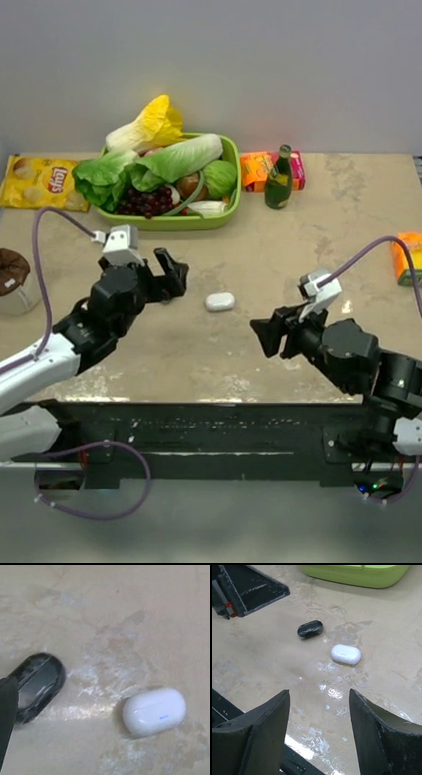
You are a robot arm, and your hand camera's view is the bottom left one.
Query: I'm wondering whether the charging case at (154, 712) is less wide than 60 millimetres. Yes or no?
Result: yes
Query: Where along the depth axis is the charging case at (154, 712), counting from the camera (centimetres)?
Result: 30.6 centimetres, roughly.
